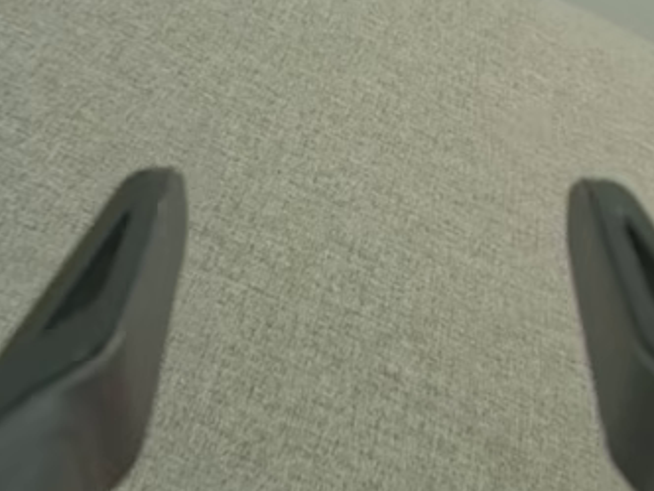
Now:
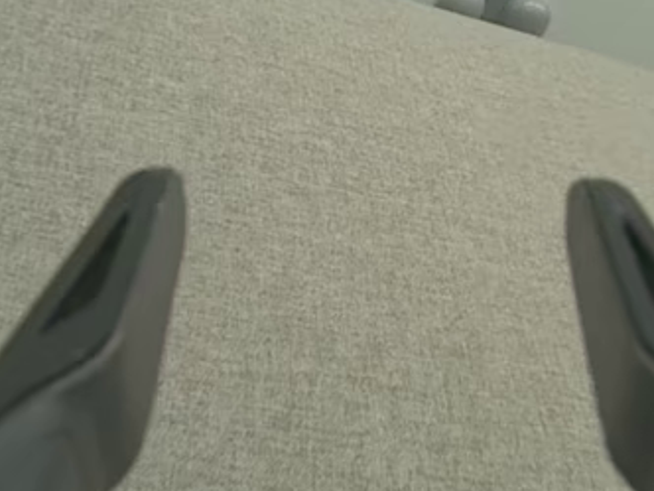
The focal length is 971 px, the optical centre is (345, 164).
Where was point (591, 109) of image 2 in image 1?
out of view
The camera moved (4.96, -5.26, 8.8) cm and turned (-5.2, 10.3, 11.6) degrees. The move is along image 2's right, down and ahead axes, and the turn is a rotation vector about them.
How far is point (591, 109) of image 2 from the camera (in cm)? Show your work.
Same point in image 1: out of view, so can't triangulate
Estimated depth: about 38.4 cm
